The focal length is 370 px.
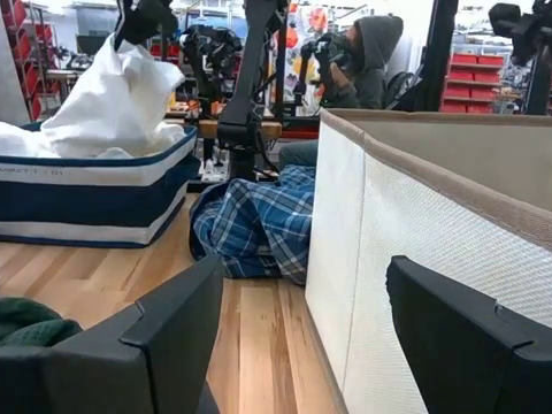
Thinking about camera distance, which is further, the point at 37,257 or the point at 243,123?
the point at 243,123

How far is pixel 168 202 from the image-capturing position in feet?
1.825

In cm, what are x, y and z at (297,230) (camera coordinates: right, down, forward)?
(2.3, 2.5, 39.8)

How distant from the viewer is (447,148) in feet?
1.125

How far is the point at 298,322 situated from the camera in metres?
0.372

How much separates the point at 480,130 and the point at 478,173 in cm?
4.0

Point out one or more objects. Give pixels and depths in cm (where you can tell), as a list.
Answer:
- person (366, 58)
- peak (117, 93): 50.8 cm

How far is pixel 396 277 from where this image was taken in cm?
9.8

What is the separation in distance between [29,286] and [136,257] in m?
0.124

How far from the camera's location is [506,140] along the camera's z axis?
13.52 inches

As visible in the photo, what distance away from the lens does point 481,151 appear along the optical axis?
34.5 centimetres

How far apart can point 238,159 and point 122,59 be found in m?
0.280

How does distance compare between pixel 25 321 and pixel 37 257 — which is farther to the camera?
pixel 37 257

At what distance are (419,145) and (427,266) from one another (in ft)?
0.672

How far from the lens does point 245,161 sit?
0.727 metres

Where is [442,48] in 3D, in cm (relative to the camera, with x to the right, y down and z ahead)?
(32.1, -30.6, 71.7)

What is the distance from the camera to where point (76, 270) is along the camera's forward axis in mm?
459

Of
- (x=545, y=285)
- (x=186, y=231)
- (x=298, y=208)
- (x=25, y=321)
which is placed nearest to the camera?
(x=545, y=285)
